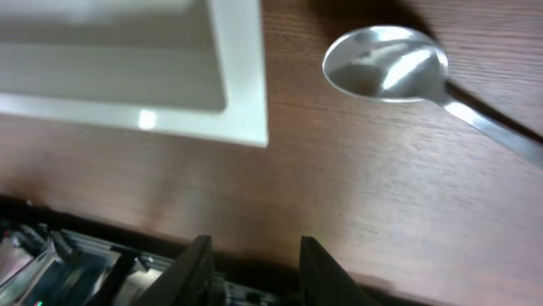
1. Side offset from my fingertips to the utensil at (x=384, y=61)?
2.5 inches right
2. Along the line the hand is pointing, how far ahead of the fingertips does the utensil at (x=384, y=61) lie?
2.9 inches
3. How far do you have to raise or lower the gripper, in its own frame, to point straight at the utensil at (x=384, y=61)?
1.9 inches up
